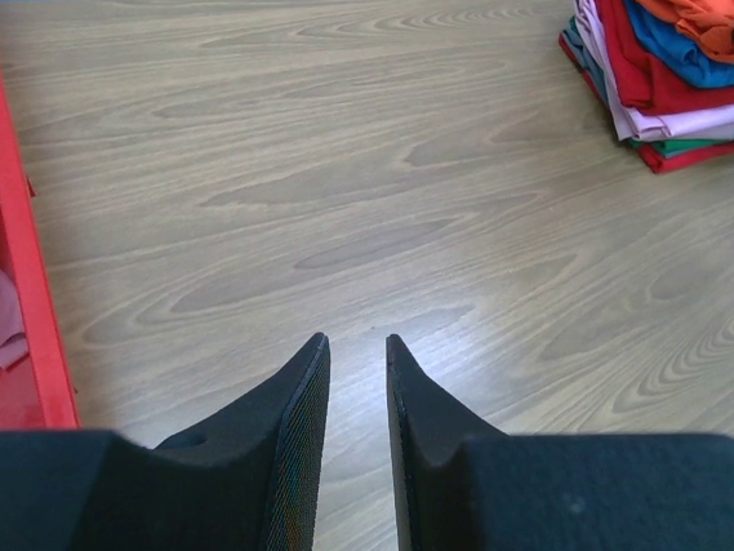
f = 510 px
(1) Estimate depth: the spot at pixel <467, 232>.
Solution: 18.0 inches, roughly.
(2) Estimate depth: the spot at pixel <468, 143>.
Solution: 20.0 inches, roughly.
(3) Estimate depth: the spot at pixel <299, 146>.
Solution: 17.6 inches, roughly.
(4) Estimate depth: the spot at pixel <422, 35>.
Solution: 22.1 inches, roughly.
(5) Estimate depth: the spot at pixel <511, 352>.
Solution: 16.4 inches, roughly.
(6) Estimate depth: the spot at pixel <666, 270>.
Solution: 20.2 inches, roughly.
